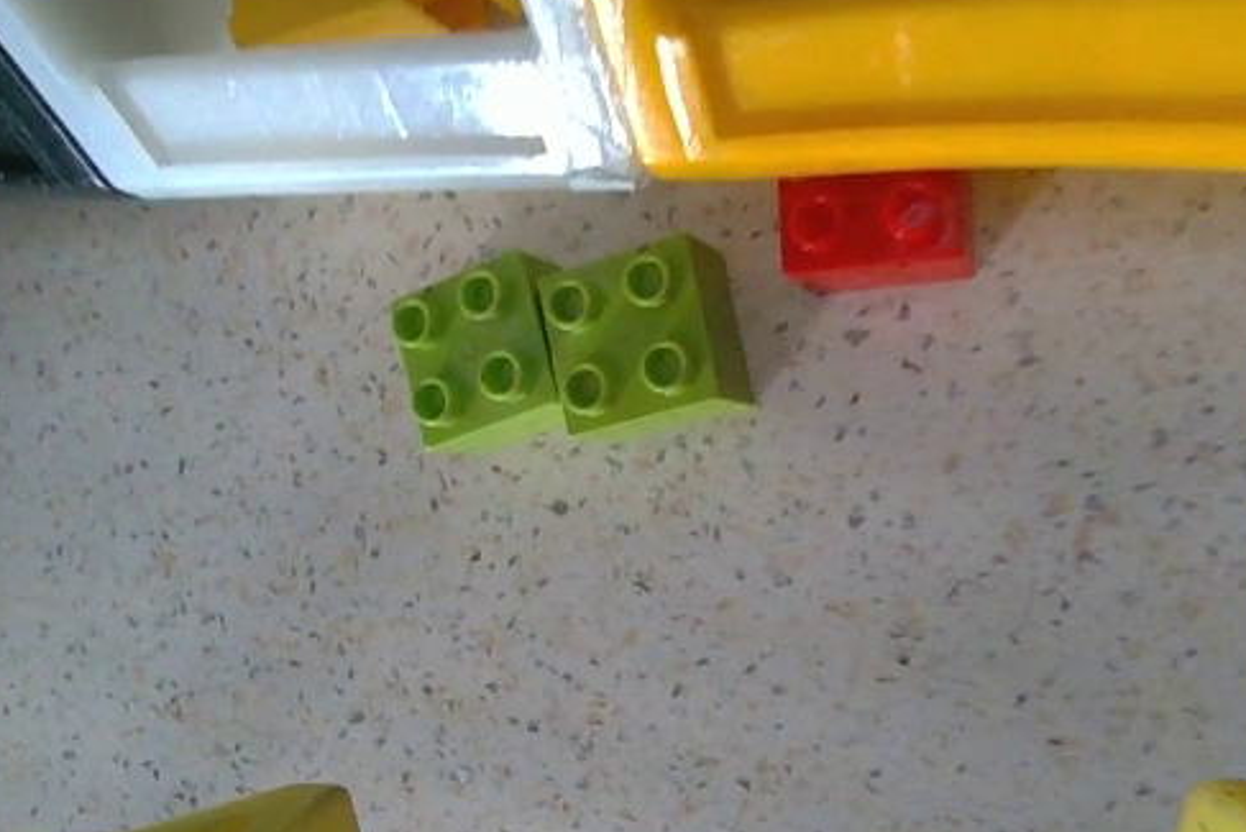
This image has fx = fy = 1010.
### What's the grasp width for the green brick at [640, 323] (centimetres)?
The green brick at [640, 323] is roughly 3.4 cm across.

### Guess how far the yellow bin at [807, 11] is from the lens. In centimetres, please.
The depth of the yellow bin at [807, 11] is 14.4 cm.

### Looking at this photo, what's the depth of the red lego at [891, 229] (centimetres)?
Seen from the camera, the red lego at [891, 229] lies at a depth of 16.5 cm.

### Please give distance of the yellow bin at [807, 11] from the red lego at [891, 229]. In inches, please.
Going straight from the yellow bin at [807, 11] to the red lego at [891, 229] covers 1.5 in.

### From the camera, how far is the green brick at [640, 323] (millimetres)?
The green brick at [640, 323] has a depth from the camera of 182 mm.

